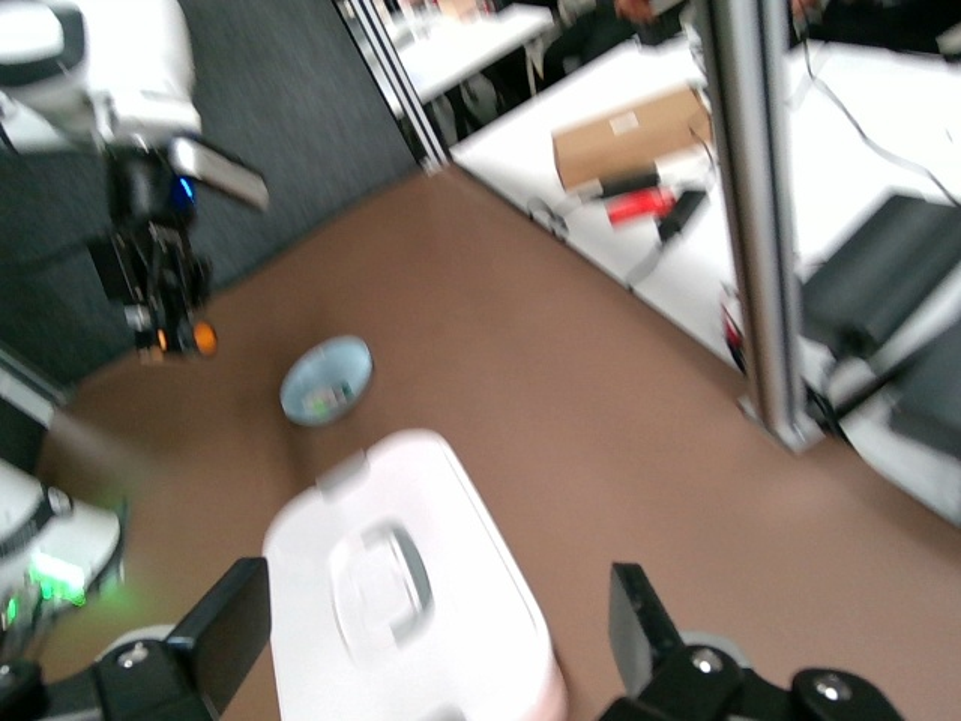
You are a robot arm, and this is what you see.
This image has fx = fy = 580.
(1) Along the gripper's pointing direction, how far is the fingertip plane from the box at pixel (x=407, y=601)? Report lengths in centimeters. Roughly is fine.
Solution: 33cm
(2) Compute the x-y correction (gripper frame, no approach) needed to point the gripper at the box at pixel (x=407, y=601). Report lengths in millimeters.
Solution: 54mm left / 192mm down
